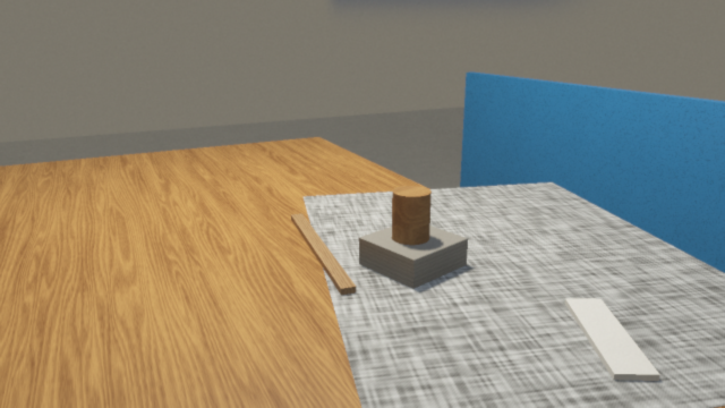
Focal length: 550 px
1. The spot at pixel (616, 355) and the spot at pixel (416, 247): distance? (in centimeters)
18.0
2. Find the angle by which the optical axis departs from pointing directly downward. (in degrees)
72
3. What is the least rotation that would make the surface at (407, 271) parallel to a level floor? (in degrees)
90
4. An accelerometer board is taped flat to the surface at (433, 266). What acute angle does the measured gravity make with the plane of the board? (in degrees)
0
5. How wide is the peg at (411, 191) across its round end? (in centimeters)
3.5
